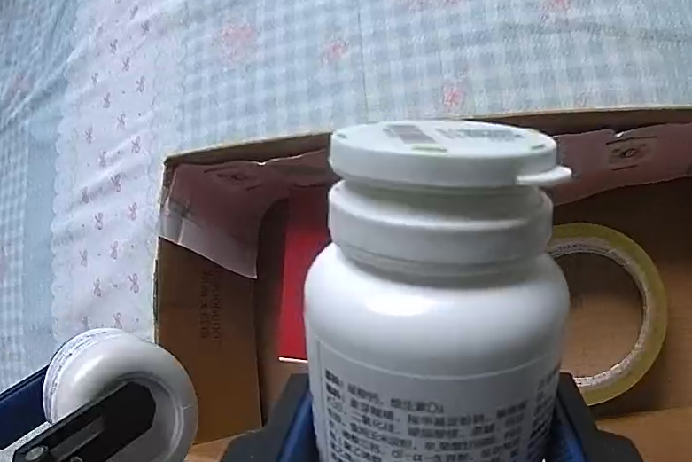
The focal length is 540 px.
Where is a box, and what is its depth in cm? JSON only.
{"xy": [215, 319], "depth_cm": 32.1}
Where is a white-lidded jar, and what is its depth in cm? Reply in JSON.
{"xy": [432, 300], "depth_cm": 8.3}
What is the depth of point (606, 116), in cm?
22.9
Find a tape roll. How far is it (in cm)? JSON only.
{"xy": [610, 243], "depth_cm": 27.4}
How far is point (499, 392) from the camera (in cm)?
8.5
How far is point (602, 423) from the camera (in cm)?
28.0
